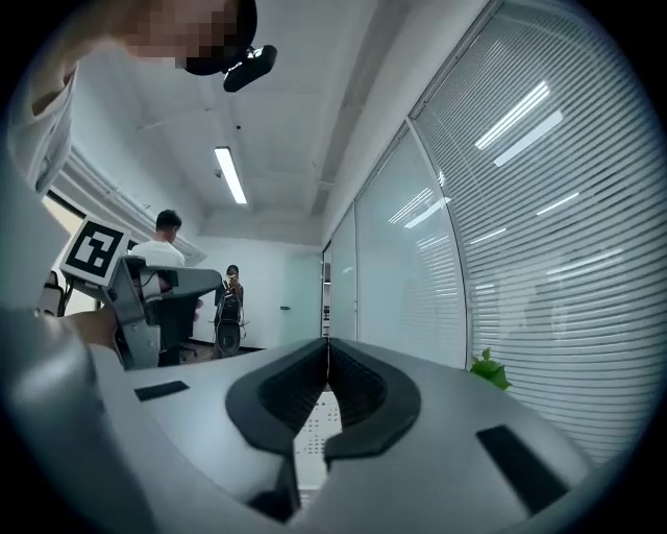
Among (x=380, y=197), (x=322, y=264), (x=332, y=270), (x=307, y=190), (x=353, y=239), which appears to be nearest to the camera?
(x=380, y=197)

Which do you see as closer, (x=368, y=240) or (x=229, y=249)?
(x=368, y=240)

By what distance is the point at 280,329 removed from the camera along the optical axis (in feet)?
10.633

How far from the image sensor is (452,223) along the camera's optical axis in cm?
60.7

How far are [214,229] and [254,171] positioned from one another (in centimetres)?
188.2

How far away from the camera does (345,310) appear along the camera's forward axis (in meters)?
1.924

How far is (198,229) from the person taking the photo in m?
3.168

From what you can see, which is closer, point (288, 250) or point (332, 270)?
point (332, 270)

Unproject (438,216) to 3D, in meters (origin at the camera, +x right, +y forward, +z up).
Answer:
(0.537, 0.697, 0.242)

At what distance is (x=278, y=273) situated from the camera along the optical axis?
137.39 inches

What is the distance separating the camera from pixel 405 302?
90.1 cm

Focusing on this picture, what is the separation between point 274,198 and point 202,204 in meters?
1.922

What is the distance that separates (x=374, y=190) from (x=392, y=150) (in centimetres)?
38.9

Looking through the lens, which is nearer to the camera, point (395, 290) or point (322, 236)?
point (395, 290)

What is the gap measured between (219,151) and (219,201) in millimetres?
2239

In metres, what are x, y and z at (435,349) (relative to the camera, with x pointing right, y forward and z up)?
(0.502, 0.637, -0.423)

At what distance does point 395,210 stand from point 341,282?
134.2cm

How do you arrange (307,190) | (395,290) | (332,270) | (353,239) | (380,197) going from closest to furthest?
(395,290) < (380,197) < (353,239) < (332,270) < (307,190)

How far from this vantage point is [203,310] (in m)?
2.891

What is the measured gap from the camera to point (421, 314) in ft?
2.515

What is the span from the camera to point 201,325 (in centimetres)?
280.5

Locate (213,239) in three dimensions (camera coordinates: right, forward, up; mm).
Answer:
(-2917, 3279, 597)

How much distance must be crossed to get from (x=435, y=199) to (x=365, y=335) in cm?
122.2
